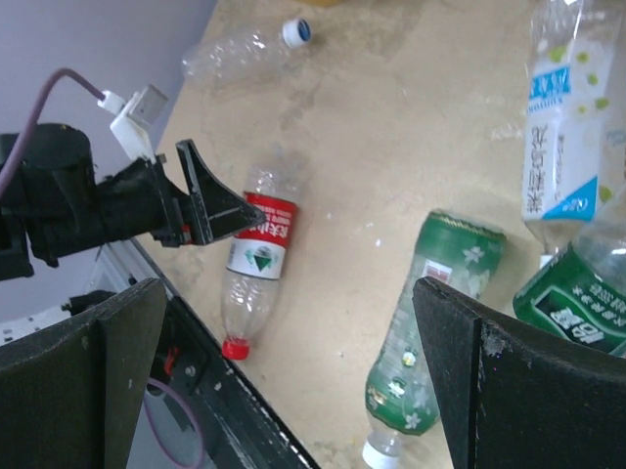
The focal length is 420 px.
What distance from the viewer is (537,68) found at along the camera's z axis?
306mm

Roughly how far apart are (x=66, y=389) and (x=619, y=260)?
0.259 meters

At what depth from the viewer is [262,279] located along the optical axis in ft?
1.533

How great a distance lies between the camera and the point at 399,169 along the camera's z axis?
42.9 centimetres

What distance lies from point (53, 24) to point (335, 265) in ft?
1.750

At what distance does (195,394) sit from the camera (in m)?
0.562

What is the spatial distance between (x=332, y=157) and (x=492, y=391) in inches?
16.18

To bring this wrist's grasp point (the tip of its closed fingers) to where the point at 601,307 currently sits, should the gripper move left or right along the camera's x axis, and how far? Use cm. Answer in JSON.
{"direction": "right", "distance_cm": 16.7}

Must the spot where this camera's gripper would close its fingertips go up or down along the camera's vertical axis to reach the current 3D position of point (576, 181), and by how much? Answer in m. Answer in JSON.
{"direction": "up", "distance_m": 0.052}

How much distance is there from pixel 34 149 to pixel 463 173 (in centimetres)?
35.6

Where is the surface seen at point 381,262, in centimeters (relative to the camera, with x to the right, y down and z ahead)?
(6.8, 2.8, 42.6)

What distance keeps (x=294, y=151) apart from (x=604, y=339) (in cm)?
37.5

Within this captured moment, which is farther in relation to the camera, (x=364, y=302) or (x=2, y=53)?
(x=2, y=53)

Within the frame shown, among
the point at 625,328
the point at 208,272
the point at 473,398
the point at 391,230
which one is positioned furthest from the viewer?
the point at 208,272

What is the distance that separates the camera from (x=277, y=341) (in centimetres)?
49.6

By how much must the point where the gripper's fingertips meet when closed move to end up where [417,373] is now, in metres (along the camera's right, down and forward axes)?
(0.088, 0.089, 0.176)

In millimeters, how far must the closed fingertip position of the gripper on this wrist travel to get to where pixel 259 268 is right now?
319

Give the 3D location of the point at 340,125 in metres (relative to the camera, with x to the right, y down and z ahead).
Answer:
(0.031, -0.124, 0.485)

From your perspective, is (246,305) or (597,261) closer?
(597,261)

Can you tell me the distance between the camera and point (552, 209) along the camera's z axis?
0.940 ft

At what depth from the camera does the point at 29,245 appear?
34.2cm

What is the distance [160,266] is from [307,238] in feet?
1.007

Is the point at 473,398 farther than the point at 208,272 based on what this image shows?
No

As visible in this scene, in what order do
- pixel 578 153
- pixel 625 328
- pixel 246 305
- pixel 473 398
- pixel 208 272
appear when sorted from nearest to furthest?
pixel 473 398 < pixel 625 328 < pixel 578 153 < pixel 246 305 < pixel 208 272

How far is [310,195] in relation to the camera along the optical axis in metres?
0.498

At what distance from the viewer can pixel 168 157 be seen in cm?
70.8

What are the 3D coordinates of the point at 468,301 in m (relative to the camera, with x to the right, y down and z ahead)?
(0.042, 0.018, 0.117)
